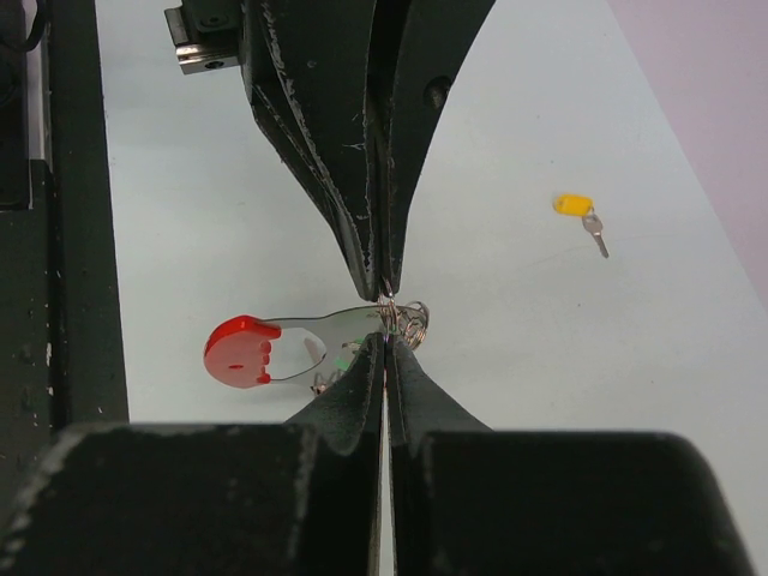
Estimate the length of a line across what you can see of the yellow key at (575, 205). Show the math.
Actual size: about 4.5 cm
Edges: (553, 205), (592, 205)
Size in pixels = 592 - 553 = 39 px
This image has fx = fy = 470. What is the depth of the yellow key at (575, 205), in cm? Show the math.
Distance from the camera = focal length * actual size / size in pixels = 470 * 4.5 / 39 = 54.2 cm
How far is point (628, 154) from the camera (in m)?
0.604
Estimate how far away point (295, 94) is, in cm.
10.3
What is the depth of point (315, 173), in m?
0.151
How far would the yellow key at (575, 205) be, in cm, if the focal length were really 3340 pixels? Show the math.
Distance from the camera = focal length * actual size / size in pixels = 3340 * 4.5 / 39 = 385.4 cm
